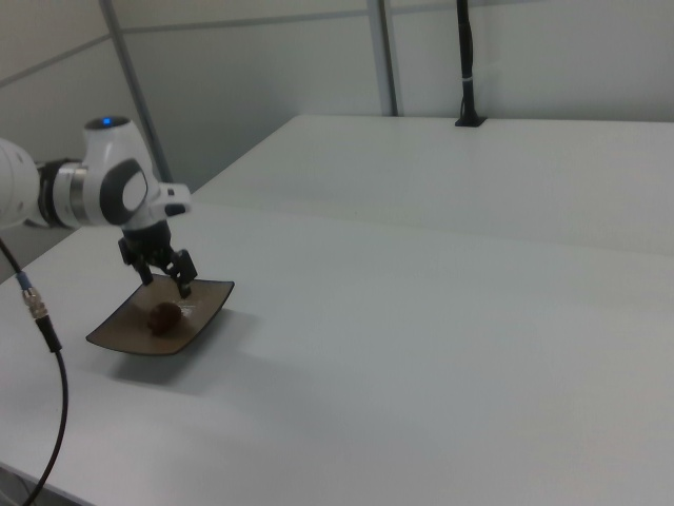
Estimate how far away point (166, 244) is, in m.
1.107
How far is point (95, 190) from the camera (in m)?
0.909
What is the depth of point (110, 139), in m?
0.949
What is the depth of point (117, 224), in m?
0.949
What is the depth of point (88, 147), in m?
0.947
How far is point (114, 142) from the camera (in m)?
0.951
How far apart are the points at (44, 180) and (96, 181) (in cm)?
8.1
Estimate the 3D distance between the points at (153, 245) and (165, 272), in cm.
6.3
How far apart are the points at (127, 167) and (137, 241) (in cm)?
16.7
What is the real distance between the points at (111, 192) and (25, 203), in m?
0.201
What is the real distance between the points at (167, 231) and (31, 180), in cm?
39.3
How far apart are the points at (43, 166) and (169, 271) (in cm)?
27.8
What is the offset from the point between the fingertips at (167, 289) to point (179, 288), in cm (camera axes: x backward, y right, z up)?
4.5, 3.3, 0.4
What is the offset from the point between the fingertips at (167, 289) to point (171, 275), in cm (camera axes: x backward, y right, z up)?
6.0, 2.2, 2.8
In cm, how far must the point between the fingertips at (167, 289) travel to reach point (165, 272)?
7.6
